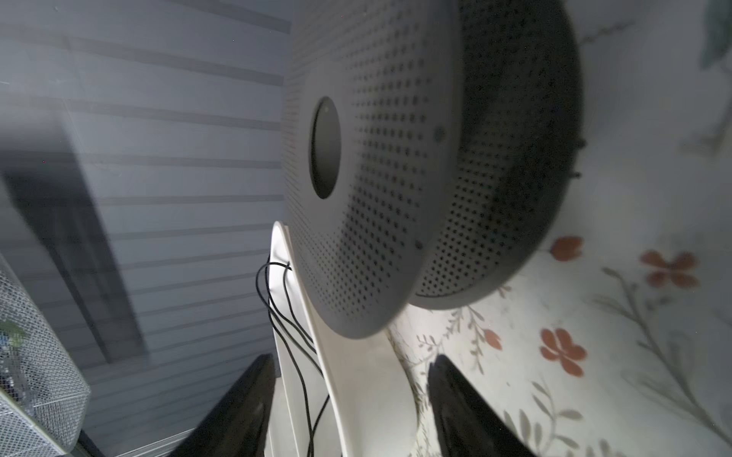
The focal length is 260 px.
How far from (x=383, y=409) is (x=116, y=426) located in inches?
32.18

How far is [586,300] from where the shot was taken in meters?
0.096

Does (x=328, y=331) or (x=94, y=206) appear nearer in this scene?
(x=328, y=331)

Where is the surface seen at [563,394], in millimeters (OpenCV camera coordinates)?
(86, 66, 104)

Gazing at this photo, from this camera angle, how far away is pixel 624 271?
0.086 metres

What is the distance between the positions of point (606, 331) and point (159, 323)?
622mm

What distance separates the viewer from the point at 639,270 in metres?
0.083

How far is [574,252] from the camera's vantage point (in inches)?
3.87

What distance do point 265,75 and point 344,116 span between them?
0.268 metres

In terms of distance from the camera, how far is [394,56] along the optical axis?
84 mm

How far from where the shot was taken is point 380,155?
94mm

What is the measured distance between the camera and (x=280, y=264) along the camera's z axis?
0.339 metres

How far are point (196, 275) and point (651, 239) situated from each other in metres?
0.540

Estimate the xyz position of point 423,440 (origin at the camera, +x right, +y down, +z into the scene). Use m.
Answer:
(0.051, 0.146, 0.182)

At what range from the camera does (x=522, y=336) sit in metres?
0.118

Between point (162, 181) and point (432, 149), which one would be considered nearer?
point (432, 149)

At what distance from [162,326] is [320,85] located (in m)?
0.561

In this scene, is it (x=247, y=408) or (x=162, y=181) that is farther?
(x=162, y=181)

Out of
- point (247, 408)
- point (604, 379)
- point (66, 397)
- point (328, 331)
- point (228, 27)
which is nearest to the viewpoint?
point (247, 408)

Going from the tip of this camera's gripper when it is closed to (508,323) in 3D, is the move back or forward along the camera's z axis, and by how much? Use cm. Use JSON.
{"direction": "forward", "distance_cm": 2.9}

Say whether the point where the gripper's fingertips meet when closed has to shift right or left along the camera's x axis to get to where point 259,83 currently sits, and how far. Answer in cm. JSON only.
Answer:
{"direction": "left", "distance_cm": 11.9}

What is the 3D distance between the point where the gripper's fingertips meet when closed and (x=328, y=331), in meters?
0.097

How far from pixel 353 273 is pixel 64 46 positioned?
0.353 meters

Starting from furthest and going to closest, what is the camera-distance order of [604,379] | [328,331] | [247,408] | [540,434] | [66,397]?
[66,397] → [328,331] → [540,434] → [604,379] → [247,408]

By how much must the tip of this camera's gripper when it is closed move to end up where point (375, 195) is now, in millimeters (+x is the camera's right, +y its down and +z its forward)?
(10, -60, 5)

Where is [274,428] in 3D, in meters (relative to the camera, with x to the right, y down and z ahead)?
(-0.175, 0.434, 0.577)

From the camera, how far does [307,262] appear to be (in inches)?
7.29
